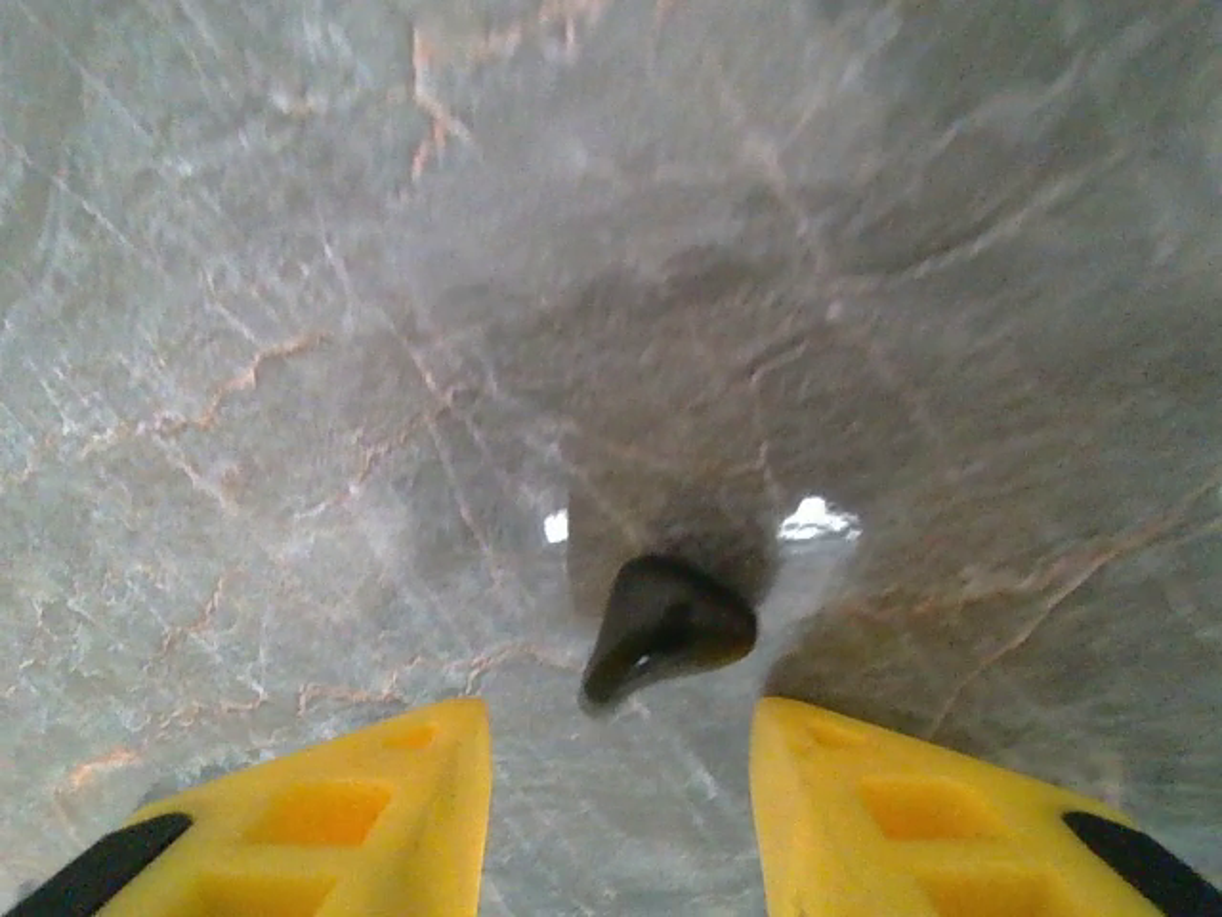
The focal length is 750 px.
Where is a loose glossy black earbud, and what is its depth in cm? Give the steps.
Position in the image: (665, 621)
Endpoints: (632, 561), (675, 677)
Size in pixels = √((675 − 632)² + (677 − 561)²) = 124 px
True size ≈ 1.4 cm
Distance from the camera = focal length × true size / size in pixels = 750 × 1.4 / 124 = 8.5 cm
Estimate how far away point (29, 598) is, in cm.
16.3
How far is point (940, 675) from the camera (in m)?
0.080
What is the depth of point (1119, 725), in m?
0.075
